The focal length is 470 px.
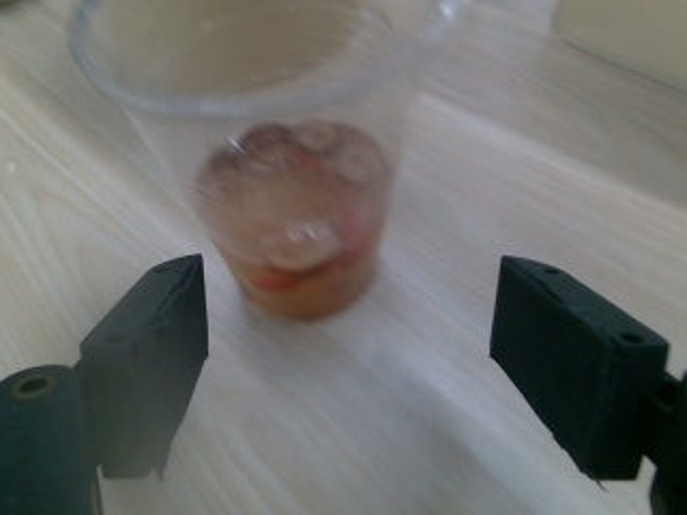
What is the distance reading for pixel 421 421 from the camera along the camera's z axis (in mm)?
136

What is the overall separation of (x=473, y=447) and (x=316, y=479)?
0.146ft

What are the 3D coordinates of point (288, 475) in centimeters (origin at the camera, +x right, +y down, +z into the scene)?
(-1.5, 6.0, 12.8)

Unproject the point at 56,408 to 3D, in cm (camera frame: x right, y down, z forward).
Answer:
(-3.6, 1.9, 5.6)

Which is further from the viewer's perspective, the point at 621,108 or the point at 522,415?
the point at 621,108

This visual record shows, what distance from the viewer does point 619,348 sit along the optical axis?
0.228 ft

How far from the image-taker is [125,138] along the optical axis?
20.2 centimetres

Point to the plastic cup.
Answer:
[286, 162]

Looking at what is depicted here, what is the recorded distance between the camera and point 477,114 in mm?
204

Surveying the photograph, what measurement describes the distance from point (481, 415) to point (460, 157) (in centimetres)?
10.1

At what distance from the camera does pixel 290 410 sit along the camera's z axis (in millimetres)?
138

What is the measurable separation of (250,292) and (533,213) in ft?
0.35

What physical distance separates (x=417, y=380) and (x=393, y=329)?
18mm

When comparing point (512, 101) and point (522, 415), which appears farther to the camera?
point (512, 101)

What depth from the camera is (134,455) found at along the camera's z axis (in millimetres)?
69

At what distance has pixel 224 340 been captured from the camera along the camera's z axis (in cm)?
15.0

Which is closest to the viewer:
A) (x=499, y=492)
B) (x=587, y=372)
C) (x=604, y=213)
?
(x=587, y=372)

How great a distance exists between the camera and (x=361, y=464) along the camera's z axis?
0.427ft
